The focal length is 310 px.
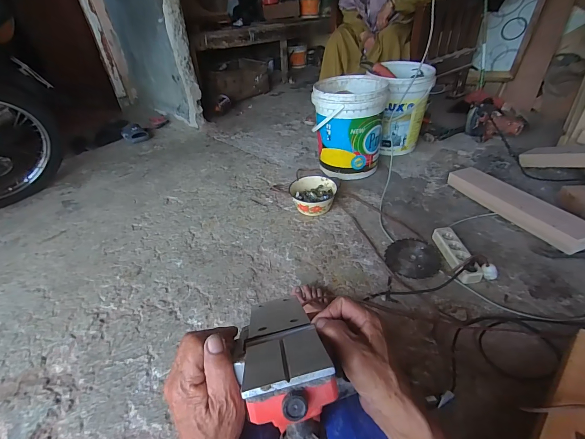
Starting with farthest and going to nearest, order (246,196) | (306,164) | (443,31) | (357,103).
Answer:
(443,31) → (306,164) → (246,196) → (357,103)

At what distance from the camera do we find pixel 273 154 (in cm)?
161.9

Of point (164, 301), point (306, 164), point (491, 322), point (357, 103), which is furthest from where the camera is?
point (306, 164)

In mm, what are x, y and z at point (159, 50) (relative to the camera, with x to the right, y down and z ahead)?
(-768, -975, 1783)

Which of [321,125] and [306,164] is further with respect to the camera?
[306,164]

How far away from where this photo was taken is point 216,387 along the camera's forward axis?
29.1 centimetres

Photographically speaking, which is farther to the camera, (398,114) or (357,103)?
(398,114)

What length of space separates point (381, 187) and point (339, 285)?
1.811 feet

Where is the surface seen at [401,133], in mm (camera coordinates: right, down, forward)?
(509, -401, 1441)

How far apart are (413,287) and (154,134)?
1733 mm

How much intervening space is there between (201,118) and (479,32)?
175.0 centimetres

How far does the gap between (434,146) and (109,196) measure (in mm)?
1571

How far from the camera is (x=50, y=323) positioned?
34.59 inches

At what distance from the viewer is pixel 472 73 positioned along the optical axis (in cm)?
195.8

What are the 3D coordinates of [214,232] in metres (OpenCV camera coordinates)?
(-0.294, 0.049, 1.166)

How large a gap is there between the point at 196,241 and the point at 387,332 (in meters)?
0.715

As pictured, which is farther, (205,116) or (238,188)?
(205,116)

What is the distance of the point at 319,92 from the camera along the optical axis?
1.203 meters

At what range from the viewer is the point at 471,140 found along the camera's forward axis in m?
1.564

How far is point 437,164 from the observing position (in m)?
1.407

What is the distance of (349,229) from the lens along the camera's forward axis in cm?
111.6

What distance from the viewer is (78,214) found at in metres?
1.300

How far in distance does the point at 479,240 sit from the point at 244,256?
78.1 cm
